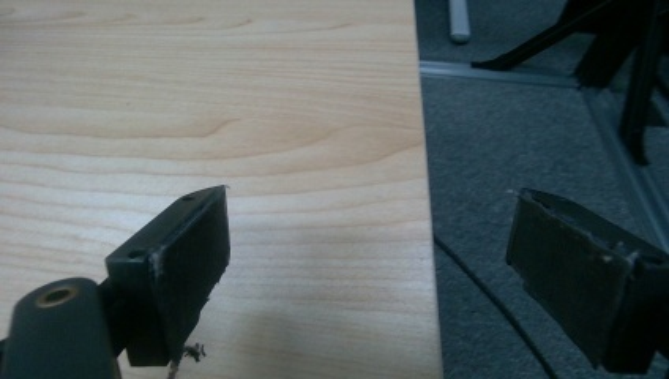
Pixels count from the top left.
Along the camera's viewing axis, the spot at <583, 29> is 99.7 centimetres out.
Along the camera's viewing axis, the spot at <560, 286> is 7.5 centimetres out.
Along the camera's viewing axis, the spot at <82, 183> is 14.5 centimetres out.
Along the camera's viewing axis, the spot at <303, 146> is 15.8 centimetres out.
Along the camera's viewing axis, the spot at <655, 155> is 93.6 centimetres out.
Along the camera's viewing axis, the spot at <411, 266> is 12.3 centimetres out.
